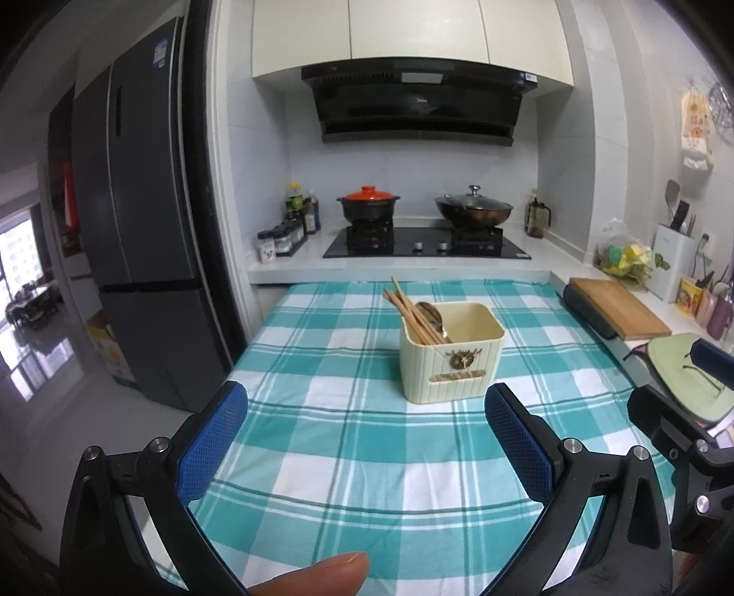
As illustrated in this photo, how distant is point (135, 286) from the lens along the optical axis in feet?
3.04

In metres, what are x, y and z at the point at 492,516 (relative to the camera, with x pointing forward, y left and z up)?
(0.253, -0.160, -0.267)

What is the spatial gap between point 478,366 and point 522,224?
1186 millimetres

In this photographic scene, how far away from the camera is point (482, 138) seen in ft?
3.42

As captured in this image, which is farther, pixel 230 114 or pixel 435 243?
pixel 435 243

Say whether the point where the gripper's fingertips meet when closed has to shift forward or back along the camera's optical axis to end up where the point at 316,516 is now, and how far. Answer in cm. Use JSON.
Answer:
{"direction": "forward", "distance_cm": 14.7}

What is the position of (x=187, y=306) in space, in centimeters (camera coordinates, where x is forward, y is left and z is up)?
(91.7, 66.6, -1.1)

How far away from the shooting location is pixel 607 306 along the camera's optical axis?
518 millimetres

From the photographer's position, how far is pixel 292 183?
1.19 meters

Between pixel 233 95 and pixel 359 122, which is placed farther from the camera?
pixel 359 122

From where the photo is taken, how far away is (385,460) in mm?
354

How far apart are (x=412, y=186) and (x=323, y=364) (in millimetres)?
1032

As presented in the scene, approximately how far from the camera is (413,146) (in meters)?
1.17

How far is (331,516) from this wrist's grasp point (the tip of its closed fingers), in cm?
27.6

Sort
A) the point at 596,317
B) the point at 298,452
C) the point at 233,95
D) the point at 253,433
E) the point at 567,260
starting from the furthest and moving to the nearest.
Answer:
1. the point at 567,260
2. the point at 233,95
3. the point at 596,317
4. the point at 253,433
5. the point at 298,452

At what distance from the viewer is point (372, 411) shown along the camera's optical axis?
1.440 feet

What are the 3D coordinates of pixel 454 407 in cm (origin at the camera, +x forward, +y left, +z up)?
(43.2, -15.0, -17.3)

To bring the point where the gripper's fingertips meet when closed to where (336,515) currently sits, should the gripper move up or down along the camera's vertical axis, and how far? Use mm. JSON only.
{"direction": "down", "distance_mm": 229}

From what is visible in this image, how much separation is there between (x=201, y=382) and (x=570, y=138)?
1.92 metres

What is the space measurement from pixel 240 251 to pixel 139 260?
50.3 centimetres

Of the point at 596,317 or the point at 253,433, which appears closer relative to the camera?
the point at 253,433

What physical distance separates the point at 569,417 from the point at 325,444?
0.41 metres

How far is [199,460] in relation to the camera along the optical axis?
6.8 cm

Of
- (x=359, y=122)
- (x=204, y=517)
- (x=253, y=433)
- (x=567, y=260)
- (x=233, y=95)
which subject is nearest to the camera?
(x=204, y=517)

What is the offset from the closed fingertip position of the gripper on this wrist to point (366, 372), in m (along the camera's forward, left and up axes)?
(0.397, -0.004, -0.095)

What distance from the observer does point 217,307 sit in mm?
903

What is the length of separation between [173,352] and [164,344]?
0.06 m
